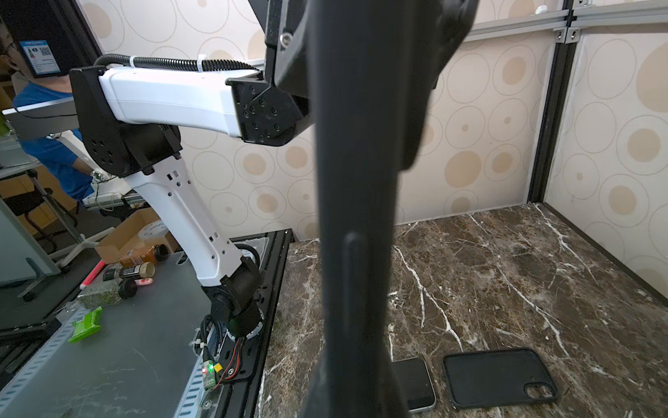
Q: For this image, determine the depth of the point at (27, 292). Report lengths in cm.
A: Depth: 210.7 centimeters.
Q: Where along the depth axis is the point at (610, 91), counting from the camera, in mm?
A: Looks like 516 millimeters.
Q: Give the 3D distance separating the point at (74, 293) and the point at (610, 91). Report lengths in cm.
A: Approximately 132.9 centimeters.
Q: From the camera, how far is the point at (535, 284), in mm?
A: The point at (535, 284) sits about 519 millimeters away.
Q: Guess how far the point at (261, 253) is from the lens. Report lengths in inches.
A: Close to 29.8 inches.
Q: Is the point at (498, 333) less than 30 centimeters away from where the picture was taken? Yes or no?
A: No.
